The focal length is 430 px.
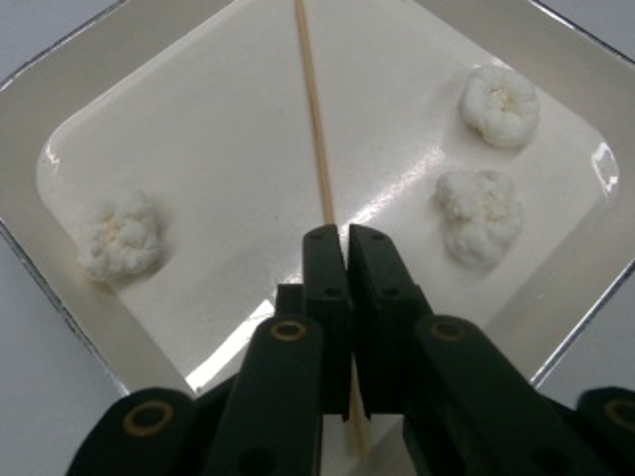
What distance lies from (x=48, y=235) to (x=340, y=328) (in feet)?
0.278

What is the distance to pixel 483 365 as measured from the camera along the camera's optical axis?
0.062 meters

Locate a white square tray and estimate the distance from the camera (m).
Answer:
(6,127), 0.117 m

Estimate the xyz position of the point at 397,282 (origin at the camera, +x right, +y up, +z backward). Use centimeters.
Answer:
(1.4, -0.8, -7.9)

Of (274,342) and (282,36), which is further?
(282,36)

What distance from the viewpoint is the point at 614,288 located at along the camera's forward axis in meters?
0.100

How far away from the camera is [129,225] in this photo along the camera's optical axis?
0.108 m

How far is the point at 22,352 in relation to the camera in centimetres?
11.0

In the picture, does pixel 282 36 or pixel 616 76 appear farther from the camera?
pixel 282 36

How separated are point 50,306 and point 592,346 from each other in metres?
0.144

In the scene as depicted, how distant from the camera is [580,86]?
12.9cm

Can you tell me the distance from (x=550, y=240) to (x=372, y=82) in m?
0.071

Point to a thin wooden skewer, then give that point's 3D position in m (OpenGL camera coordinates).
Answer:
[314,110], at (-0.001, 0.040, -0.133)

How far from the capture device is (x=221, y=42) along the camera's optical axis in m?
0.143

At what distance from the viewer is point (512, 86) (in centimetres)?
12.3

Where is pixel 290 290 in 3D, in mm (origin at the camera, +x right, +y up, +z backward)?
(-6, -11, -88)

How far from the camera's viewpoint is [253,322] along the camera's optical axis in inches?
4.39

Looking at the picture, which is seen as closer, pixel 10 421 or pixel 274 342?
pixel 274 342

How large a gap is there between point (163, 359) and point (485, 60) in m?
0.132
